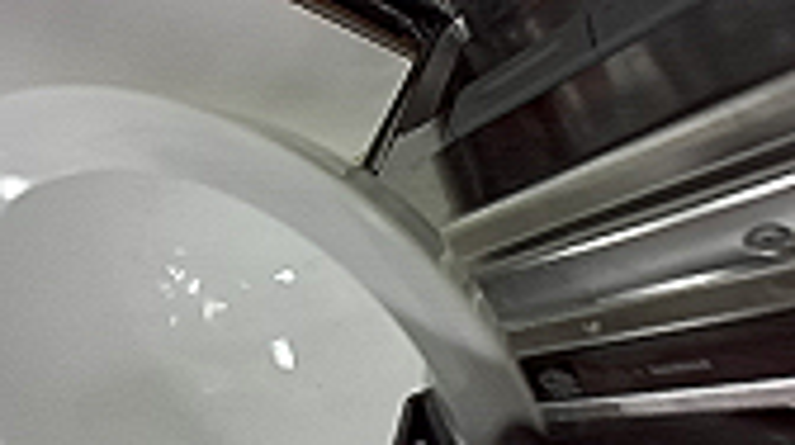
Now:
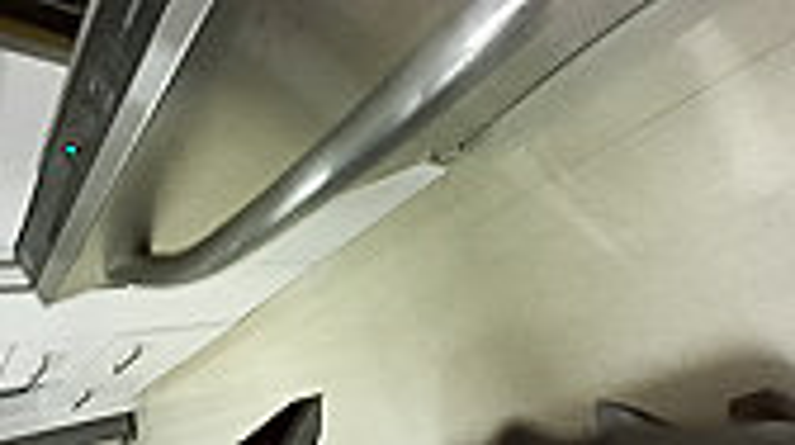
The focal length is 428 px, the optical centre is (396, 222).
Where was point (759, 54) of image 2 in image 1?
out of view
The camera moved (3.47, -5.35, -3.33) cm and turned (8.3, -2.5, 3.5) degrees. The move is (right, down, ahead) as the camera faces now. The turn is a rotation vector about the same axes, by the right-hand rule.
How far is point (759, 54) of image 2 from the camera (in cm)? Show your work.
In image 1: out of view, so can't triangulate
Estimated depth ≈ 63.8 cm
